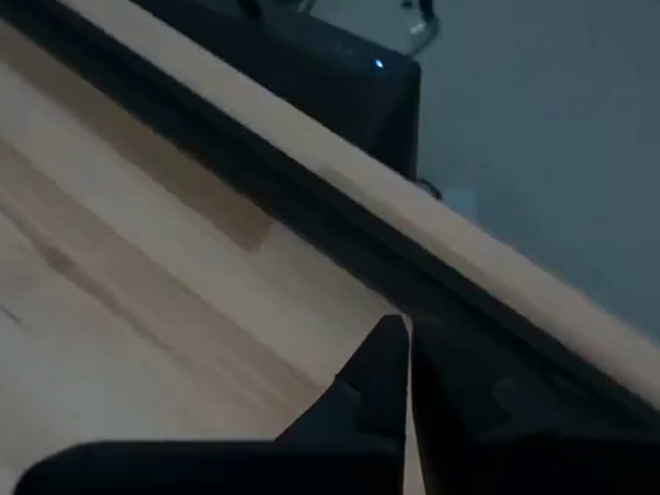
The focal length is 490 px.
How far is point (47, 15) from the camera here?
22.9cm

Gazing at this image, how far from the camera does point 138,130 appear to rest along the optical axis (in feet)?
0.71

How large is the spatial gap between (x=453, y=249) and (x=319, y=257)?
0.167ft

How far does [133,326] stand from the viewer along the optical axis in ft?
0.64

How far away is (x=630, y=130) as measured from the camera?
81.3 centimetres

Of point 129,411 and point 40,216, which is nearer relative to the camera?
point 129,411

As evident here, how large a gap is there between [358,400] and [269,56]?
0.18 meters

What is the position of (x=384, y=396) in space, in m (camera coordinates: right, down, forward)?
(0.008, 0.021, 0.068)

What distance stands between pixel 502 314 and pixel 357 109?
0.10 metres

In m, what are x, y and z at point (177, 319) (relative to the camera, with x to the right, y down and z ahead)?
(-0.059, 0.028, 0.191)

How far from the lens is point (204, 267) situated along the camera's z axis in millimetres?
195

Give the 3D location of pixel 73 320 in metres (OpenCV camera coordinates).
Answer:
(-0.102, 0.029, 0.198)

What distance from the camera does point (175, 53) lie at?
0.21 m

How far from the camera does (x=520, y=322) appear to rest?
15.8 centimetres

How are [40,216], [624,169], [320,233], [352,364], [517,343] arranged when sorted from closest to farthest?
1. [352,364]
2. [517,343]
3. [320,233]
4. [40,216]
5. [624,169]

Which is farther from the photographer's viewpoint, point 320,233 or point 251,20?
point 251,20

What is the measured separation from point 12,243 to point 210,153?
0.09 metres

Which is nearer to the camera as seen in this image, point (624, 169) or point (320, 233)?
point (320, 233)

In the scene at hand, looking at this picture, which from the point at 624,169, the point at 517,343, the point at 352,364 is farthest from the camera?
the point at 624,169

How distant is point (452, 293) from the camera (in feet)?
0.55

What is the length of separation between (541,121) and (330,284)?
2.577 feet

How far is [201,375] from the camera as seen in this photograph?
0.18 meters
